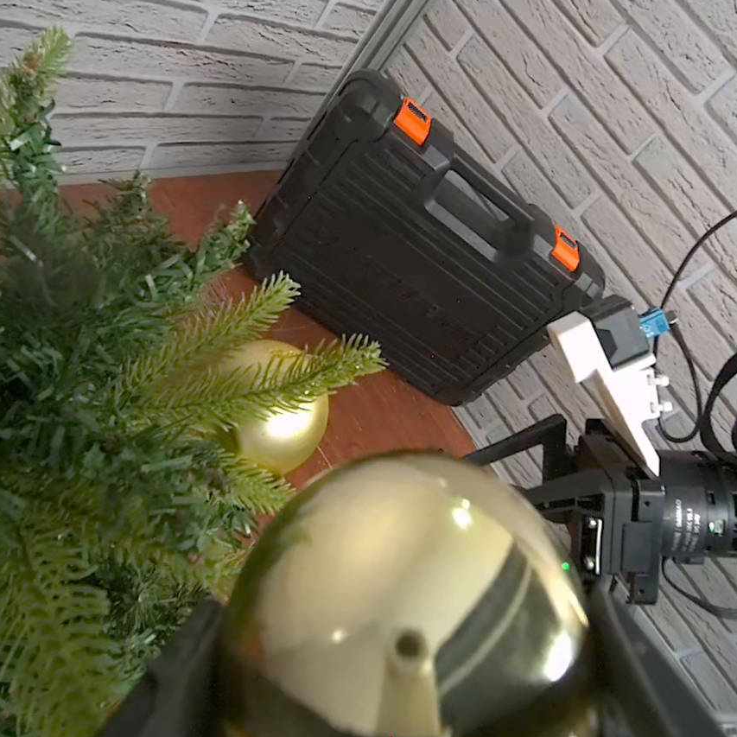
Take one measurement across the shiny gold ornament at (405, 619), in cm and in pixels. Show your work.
Actual size: about 4.9 cm
Opposite edges: (225, 619), (586, 619)
Size in the image = 586 - 225 = 361 px
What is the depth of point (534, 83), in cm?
74.0
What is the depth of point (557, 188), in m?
0.753
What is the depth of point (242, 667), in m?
0.075
